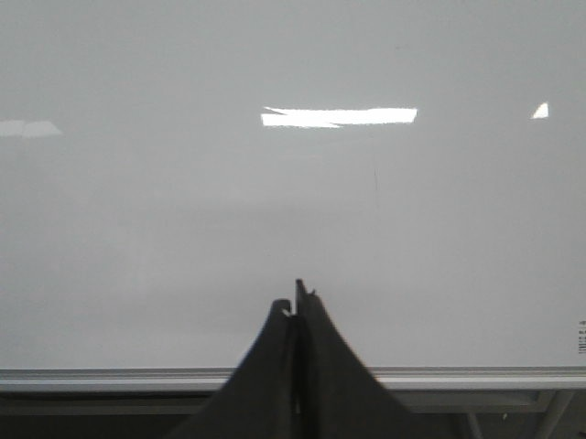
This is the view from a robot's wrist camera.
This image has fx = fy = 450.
> Is the target, the small label @ (581, 337), left or right of where the fingers are?
Right
> Camera frame question: should the TCP go up or down to point at the small label @ (581, 337)?
Down
> Is the rail @ (111, 378) inside 44 cm of the manipulator's finger tips?
Yep
> Please estimate how far the small label @ (581, 337) lies ahead of the gripper tips along its pointing axis. I need it in centimetres.
20.3 cm
